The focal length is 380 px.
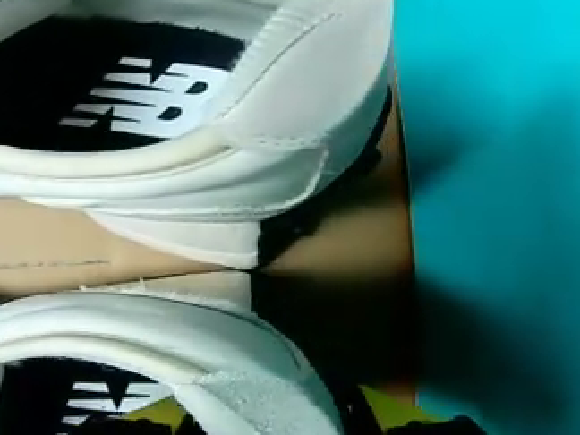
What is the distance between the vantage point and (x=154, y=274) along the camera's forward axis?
15.2 cm

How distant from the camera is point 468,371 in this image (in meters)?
0.125

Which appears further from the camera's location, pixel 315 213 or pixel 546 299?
pixel 315 213

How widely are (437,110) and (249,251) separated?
0.311ft

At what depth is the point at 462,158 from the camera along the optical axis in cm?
12.8

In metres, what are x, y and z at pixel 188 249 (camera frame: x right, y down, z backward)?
(-0.039, 0.012, -0.143)

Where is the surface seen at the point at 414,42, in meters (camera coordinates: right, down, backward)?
(0.056, -0.081, -0.153)

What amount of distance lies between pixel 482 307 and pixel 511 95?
73mm

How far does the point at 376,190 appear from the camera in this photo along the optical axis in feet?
0.571

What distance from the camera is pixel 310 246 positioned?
0.166 metres

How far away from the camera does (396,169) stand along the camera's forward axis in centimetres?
17.7

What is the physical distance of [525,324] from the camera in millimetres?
97

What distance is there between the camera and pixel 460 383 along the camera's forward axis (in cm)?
12.8

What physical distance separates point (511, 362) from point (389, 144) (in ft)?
0.373

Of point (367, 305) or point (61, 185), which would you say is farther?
point (367, 305)

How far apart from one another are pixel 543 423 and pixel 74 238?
0.191 meters

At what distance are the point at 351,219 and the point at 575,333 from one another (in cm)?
11.0

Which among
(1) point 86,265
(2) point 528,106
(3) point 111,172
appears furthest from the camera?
(1) point 86,265

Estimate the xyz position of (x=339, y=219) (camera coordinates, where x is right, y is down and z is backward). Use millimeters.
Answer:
(22, 1, -170)

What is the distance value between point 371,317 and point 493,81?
0.114 metres

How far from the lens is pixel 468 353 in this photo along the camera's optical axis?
0.413ft

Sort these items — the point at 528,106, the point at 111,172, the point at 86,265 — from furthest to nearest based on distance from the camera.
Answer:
the point at 86,265 > the point at 528,106 > the point at 111,172

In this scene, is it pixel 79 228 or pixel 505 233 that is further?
pixel 79 228
